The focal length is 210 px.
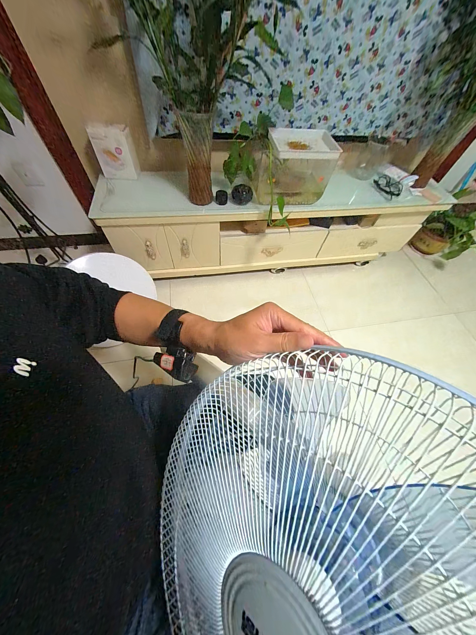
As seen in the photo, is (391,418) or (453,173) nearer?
(391,418)

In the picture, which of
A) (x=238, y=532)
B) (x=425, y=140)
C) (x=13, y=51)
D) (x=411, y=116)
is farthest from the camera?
(x=425, y=140)

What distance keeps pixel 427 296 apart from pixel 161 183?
169.2 cm

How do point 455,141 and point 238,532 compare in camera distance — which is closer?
point 238,532

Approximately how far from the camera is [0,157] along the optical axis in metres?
0.926

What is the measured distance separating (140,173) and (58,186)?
459mm

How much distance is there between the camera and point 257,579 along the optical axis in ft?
0.546

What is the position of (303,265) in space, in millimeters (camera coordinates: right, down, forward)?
(393, -316, 1270)

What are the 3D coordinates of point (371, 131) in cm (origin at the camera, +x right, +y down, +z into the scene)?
(65.3, -91.1, 103.3)

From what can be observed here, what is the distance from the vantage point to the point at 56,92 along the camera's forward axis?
0.900m

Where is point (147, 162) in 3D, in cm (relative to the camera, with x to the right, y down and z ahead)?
(-44.3, -76.2, 103.4)

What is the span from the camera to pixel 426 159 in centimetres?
99.5

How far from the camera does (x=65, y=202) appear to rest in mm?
1117

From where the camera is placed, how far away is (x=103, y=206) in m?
0.863

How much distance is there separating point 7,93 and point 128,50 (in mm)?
402

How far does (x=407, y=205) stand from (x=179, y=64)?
3.701 feet

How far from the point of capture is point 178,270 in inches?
44.41

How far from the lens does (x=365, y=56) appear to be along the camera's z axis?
80.9 centimetres

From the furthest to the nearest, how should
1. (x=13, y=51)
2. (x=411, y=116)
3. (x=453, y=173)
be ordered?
(x=453, y=173) → (x=411, y=116) → (x=13, y=51)

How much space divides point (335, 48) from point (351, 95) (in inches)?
6.99

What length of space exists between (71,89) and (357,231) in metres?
1.464

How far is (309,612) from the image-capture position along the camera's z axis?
0.470 ft

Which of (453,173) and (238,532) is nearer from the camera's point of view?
(238,532)
